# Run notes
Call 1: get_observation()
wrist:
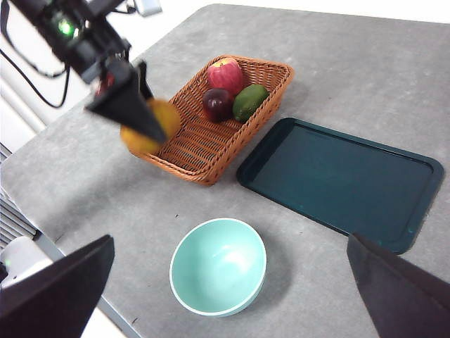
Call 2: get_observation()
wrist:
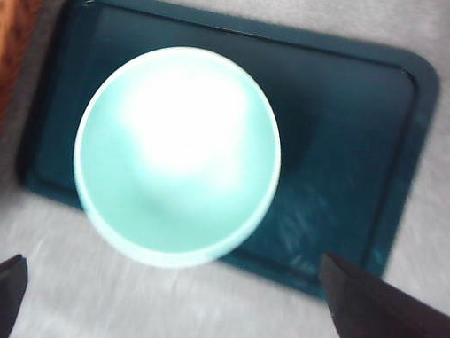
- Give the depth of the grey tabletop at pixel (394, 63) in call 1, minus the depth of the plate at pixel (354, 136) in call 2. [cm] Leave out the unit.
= 35.2
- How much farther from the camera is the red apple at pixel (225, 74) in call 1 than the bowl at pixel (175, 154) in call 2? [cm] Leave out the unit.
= 32.0
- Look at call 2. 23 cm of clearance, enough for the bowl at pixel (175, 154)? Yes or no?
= yes
